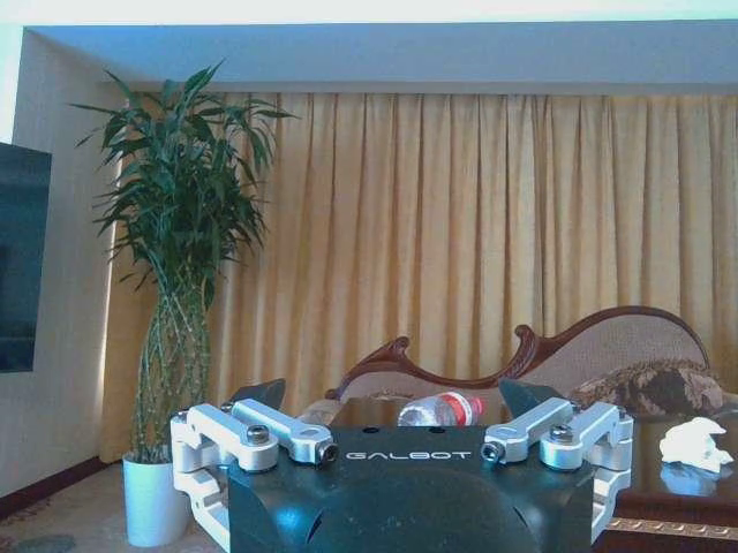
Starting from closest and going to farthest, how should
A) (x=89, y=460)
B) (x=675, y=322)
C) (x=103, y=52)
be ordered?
1. (x=675, y=322)
2. (x=103, y=52)
3. (x=89, y=460)

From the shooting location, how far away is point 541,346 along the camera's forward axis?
2.061 m

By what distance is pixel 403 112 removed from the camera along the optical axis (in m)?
2.732

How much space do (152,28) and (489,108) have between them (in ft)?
6.000

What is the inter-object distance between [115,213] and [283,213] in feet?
3.253

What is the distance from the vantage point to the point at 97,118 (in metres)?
2.582

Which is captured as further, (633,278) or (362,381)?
(633,278)

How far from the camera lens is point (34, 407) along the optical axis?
2252mm

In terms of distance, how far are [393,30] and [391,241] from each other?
110.4cm

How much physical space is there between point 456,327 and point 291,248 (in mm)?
1074

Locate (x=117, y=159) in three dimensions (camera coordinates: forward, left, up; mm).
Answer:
(2678, 1515, 737)

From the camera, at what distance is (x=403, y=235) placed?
8.739 ft

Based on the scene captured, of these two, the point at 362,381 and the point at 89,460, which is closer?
the point at 362,381

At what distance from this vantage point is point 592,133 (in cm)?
267.3

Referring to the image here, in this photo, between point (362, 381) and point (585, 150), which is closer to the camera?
point (362, 381)

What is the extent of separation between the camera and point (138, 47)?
2.246 metres

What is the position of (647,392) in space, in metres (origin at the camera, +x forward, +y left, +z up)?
(1.727, -1.062, -0.421)

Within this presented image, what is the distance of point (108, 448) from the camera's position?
2.672 meters

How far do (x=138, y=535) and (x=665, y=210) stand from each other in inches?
123.16

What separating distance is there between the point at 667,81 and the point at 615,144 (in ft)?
1.295

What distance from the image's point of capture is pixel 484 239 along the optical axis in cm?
261.3

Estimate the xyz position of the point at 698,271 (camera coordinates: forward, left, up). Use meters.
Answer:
(2.543, -1.852, 0.066)

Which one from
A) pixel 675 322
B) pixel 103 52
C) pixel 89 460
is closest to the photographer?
pixel 675 322
